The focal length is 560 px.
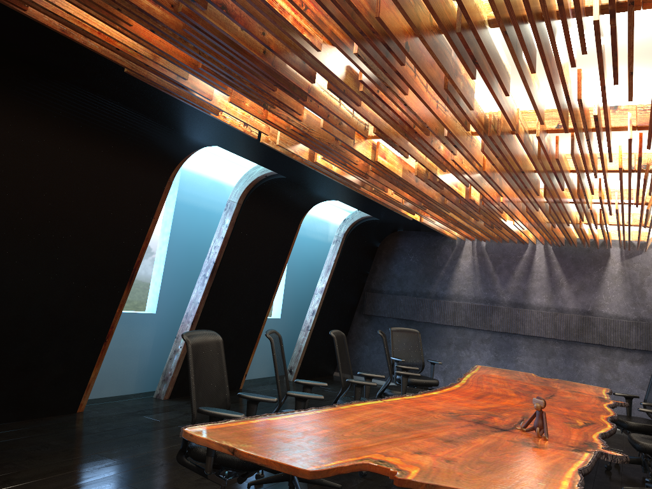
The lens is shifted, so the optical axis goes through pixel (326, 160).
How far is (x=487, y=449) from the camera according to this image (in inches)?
125

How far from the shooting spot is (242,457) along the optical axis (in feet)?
8.44

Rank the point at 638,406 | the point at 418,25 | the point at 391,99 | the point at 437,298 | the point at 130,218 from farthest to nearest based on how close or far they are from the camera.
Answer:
the point at 437,298 > the point at 638,406 > the point at 130,218 > the point at 391,99 > the point at 418,25

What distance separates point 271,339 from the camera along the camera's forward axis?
176 inches

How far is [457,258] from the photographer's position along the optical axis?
36.0 feet

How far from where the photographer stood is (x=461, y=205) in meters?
7.32

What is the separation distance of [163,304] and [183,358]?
901mm

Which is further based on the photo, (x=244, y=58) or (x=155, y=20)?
(x=244, y=58)

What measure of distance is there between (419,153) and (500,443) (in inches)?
106

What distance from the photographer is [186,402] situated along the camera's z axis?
24.0ft

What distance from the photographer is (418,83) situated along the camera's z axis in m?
3.68

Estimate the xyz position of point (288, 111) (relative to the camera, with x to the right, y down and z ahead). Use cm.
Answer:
(-29, -38, 435)

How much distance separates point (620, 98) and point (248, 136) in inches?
138

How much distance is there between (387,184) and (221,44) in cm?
377

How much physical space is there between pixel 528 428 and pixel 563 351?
6.69 metres

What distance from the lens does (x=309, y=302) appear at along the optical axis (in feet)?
38.3

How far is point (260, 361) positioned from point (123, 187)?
539cm

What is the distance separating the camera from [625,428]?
6.31 meters

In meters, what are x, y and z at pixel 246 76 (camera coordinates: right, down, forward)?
(-0.54, -0.57, 3.75)

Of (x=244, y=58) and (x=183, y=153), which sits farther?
(x=183, y=153)

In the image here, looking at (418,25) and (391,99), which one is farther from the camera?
(391,99)

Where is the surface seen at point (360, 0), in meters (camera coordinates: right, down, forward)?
(0.17, -0.78, 2.74)

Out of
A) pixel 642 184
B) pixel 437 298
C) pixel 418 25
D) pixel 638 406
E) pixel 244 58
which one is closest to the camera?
pixel 418 25
